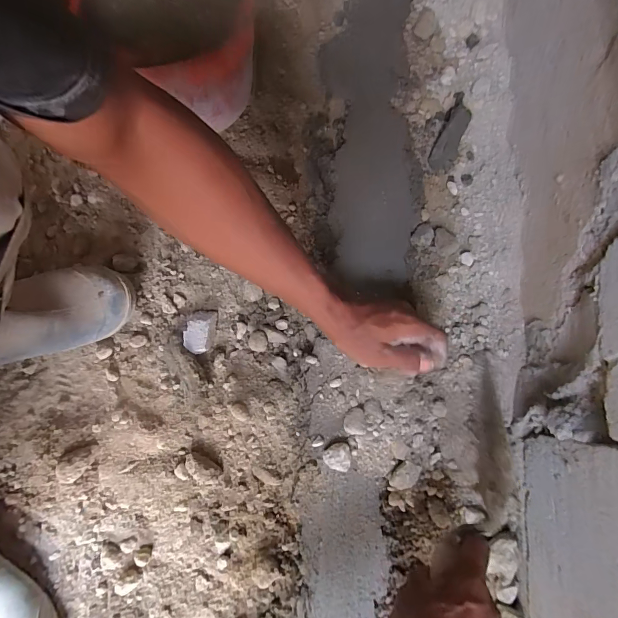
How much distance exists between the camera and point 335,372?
17.66 inches

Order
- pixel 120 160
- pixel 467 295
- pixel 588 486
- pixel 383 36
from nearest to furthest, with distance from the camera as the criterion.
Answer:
1. pixel 120 160
2. pixel 588 486
3. pixel 467 295
4. pixel 383 36

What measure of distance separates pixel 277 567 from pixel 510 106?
0.660 metres

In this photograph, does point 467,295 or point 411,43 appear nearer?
point 467,295

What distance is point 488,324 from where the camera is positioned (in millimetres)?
469

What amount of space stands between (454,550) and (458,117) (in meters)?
0.519

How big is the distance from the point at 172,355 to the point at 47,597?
280 millimetres

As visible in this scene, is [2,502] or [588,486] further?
[2,502]

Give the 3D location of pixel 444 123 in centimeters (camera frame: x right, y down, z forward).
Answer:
(19.7, -27.1, 54.3)

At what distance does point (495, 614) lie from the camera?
290 mm

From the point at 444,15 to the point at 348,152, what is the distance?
0.957 feet

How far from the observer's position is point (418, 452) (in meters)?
0.424

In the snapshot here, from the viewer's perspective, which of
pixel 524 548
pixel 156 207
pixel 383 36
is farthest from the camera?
pixel 383 36

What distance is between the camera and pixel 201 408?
456 millimetres

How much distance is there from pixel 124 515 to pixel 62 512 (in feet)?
0.231

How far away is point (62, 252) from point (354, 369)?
16.47 inches

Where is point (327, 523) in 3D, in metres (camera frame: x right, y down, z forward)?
(0.020, 0.233, 0.406)

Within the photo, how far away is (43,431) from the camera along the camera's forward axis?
44.4 cm

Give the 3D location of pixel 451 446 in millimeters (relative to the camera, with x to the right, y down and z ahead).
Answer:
(167, 161, 438)

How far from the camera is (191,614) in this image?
41.6 centimetres

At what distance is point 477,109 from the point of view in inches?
21.26

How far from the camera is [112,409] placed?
0.457 metres

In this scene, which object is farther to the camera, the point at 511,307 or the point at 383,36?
the point at 383,36
